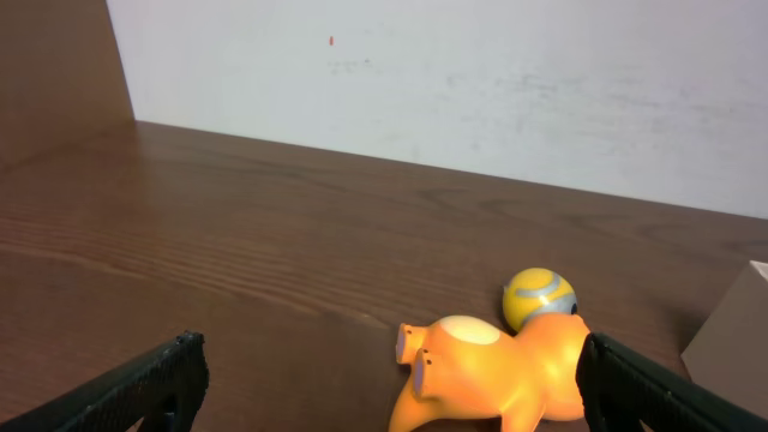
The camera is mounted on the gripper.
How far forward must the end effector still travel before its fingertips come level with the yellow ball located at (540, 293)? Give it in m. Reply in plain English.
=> The along-axis distance from the fingertips to the yellow ball located at (540, 293) works out to 0.173m.
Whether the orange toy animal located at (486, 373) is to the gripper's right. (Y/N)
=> Y
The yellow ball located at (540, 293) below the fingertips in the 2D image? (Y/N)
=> N.
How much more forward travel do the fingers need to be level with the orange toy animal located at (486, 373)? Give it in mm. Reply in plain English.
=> The approach-axis offset between the TCP and the orange toy animal located at (486, 373) is 88mm.
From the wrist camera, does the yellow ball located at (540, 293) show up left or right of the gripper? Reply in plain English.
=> Measured against the claw, the yellow ball located at (540, 293) lies right.
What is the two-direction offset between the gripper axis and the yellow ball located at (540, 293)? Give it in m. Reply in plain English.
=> To center the yellow ball located at (540, 293) on the tool axis, the gripper moves 0.119m right and 0.113m down.
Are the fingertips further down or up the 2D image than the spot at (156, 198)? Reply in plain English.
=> In the 2D image, the fingertips appear further down.
